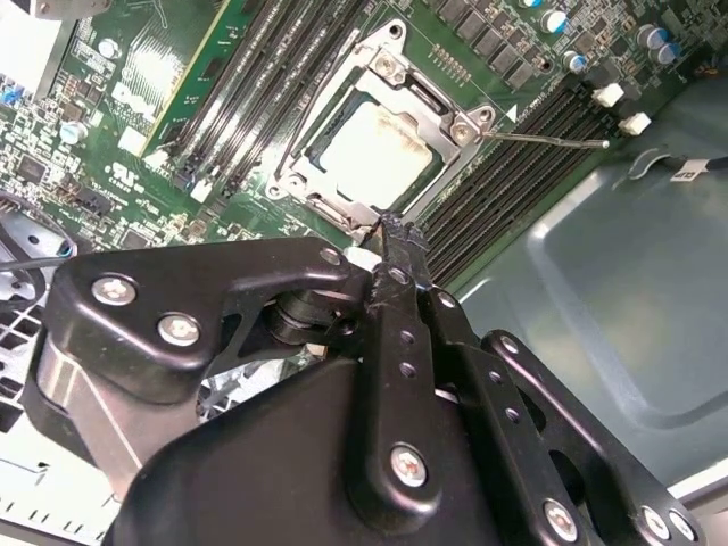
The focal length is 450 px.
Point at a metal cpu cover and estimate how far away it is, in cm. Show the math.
Position in the image: (421, 137)
Opposite edges: (311, 206), (432, 82)
Apparent size = sqrt((432 - 311)**2 + (206 - 82)**2) = 173 px
Actual size ~ 8.2 cm
Depth = focal length * actual size / apparent size = 450 * 8.2 / 173 = 21.3 cm
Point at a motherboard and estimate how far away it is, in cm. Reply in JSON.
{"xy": [193, 122], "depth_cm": 20.6}
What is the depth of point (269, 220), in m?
0.240
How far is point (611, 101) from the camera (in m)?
0.188
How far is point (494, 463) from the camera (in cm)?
7.4
